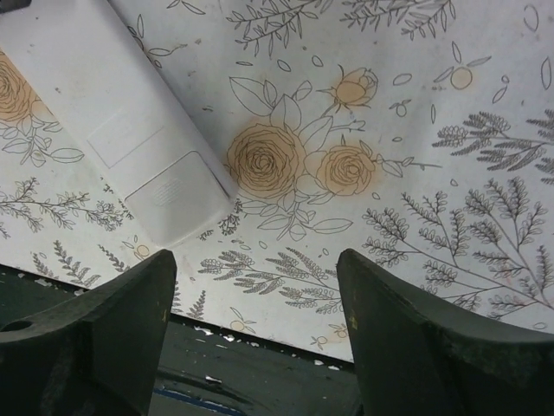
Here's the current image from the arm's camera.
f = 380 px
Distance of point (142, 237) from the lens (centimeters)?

21.5 cm.

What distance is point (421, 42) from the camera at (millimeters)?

169 mm.

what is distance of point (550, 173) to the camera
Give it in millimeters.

183 mm.

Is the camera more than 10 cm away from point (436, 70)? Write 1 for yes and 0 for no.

1

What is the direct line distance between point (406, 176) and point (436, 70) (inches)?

2.0 in.

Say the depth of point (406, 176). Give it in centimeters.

19.0 cm.

